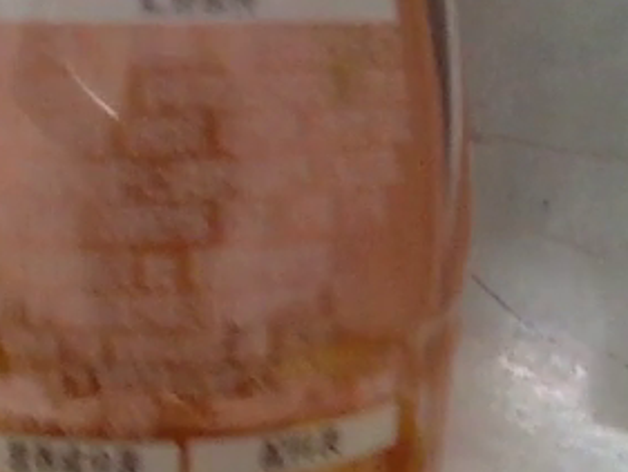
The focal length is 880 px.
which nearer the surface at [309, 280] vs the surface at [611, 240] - The surface at [309, 280]
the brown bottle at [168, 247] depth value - 5.9 centimetres
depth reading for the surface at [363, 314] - 6.8 centimetres
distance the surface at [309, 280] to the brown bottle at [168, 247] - 1.1 centimetres
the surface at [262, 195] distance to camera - 6.2 centimetres
